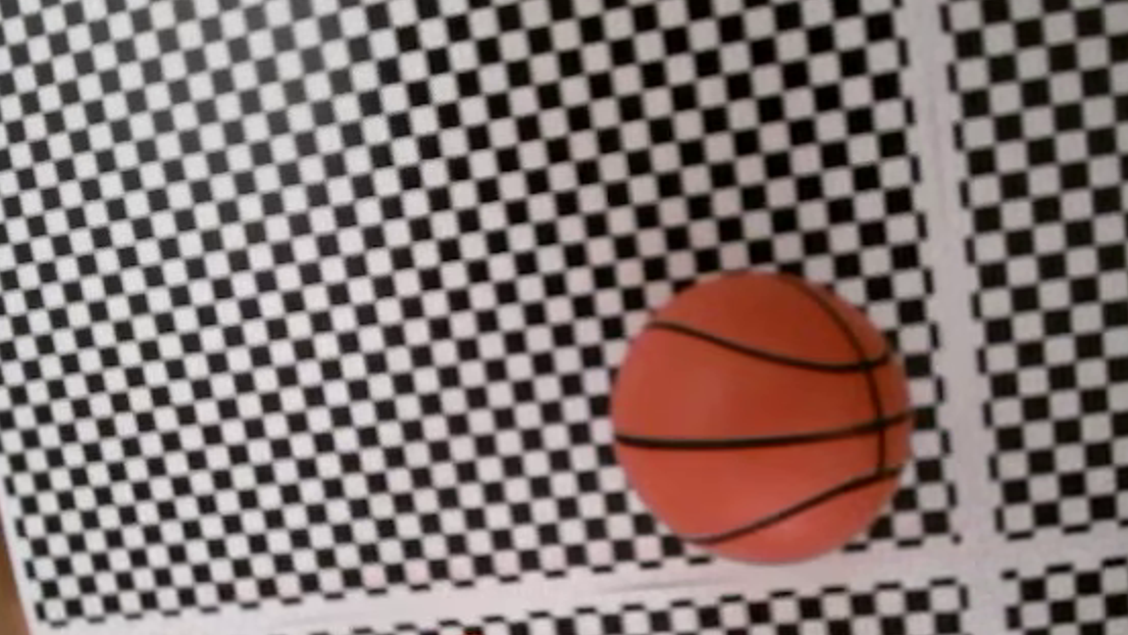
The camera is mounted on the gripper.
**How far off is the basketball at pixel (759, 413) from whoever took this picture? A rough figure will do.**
~5in

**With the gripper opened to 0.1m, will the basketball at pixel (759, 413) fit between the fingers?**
yes

